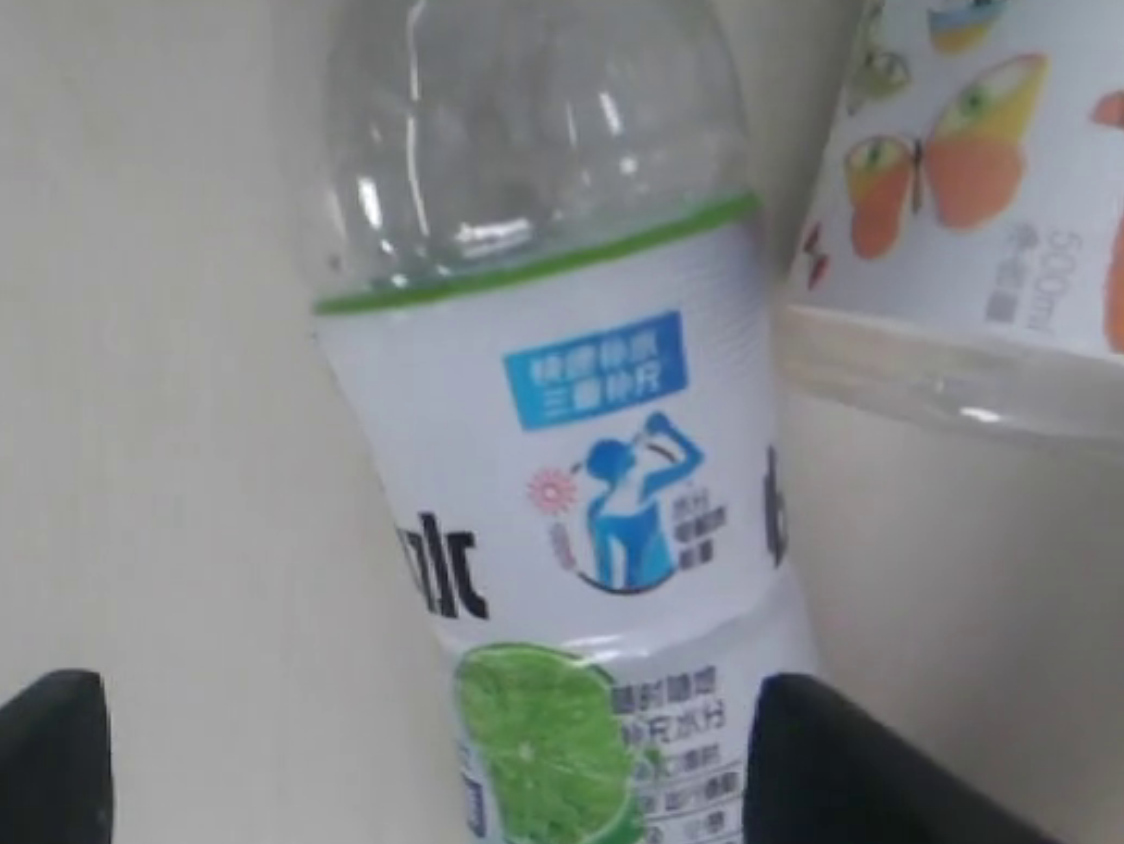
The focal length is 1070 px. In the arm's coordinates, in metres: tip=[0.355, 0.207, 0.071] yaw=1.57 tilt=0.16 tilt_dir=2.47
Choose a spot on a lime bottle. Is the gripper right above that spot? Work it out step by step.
Lime bottle: at (529, 227)
Going straight down, the gripper lands at: (381, 516)
Offset right in the picture ≈ 0.028 m
Offset up in the picture ≈ 0.056 m
Picture right, in the arm's axes = (cos(yaw), sin(yaw)) = (cos(1.57), sin(1.57)) = (0.001, 1.000)
Picture up, in the arm's axes = (-sin(yaw), cos(yaw)) = (-1.000, 0.001)
Move = offset right × picture right + offset up × picture up = 0.028 × (0.001, 1.000) + 0.056 × (-1.000, 0.001) = (-0.056, 0.028) m
Target = tip + move = (0.355, 0.207) + (-0.056, 0.028) = (0.299, 0.235) m
Distance to move = √((-0.056)² + 0.028²) = 0.063 m
Lined up (within 0.02 m)? 0.063 ≥ 0.02, so no
